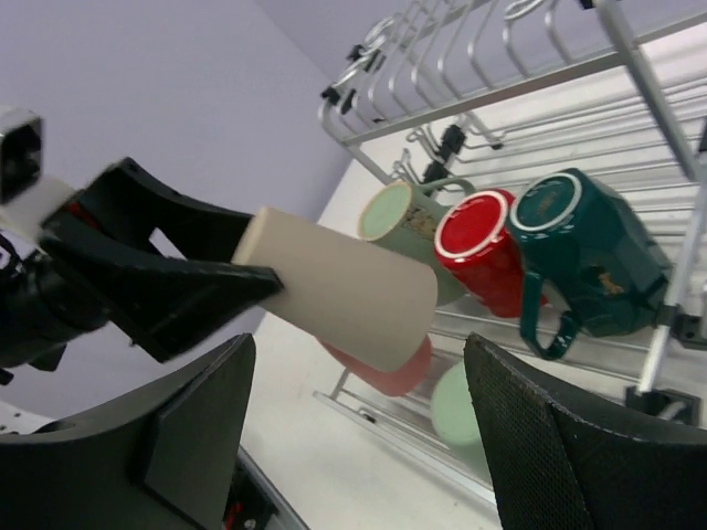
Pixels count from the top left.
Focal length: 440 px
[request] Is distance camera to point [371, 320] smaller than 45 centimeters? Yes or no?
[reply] Yes.
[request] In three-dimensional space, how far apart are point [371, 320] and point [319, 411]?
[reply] ~36.3 centimeters.
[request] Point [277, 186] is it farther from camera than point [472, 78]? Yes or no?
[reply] Yes.
